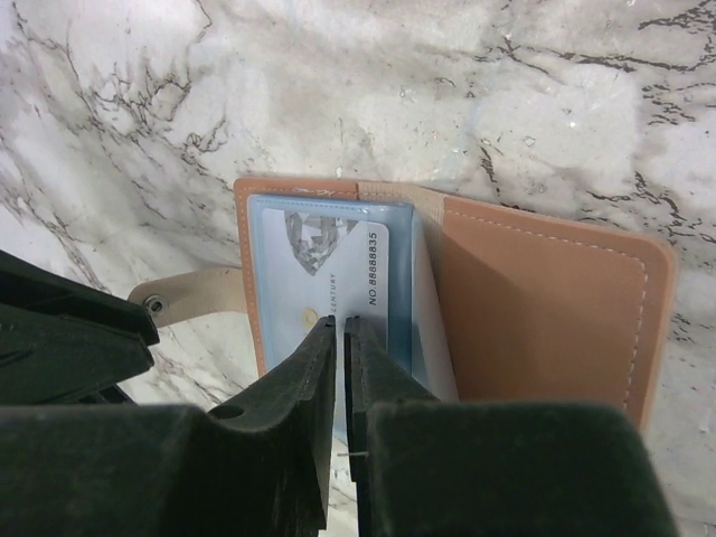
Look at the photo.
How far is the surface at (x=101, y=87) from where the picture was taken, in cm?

21.7

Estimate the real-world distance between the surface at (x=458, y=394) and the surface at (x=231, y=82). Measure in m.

0.145

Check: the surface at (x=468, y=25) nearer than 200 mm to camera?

Yes

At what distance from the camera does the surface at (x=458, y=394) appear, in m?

0.153

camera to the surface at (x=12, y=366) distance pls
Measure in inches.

5.5

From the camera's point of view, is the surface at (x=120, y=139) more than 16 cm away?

Yes

